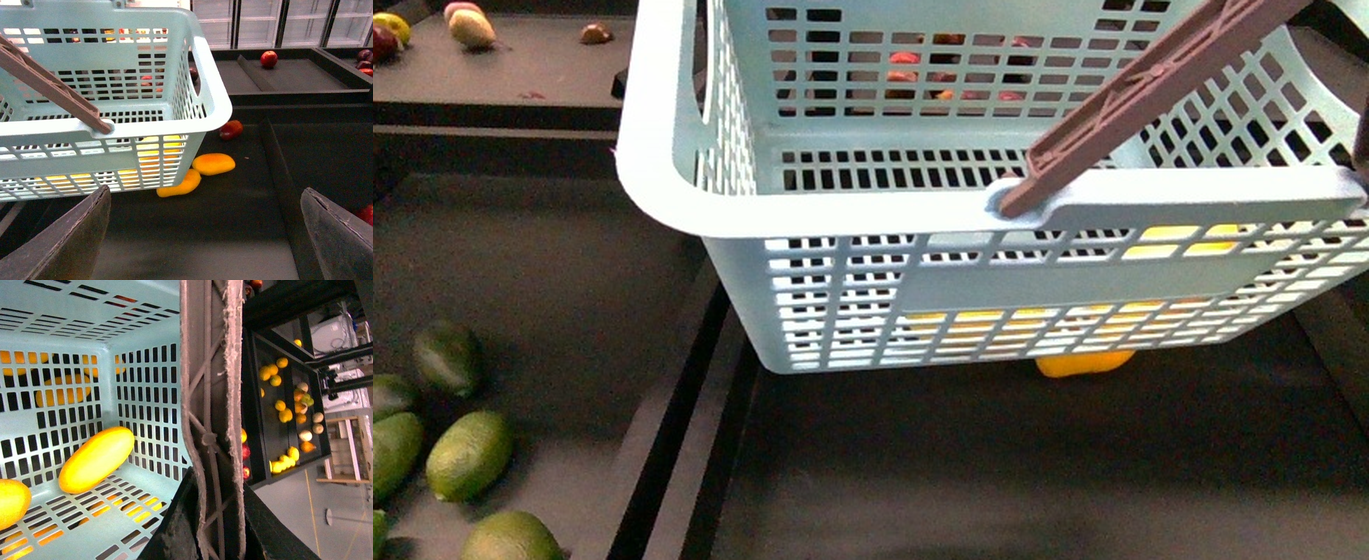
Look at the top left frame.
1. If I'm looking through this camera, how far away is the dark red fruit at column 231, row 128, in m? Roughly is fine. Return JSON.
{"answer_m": 0.78}
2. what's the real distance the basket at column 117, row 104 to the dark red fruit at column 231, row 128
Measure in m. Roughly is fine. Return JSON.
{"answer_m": 0.42}
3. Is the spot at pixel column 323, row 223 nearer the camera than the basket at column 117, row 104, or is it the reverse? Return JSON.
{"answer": "spot at pixel column 323, row 223"}
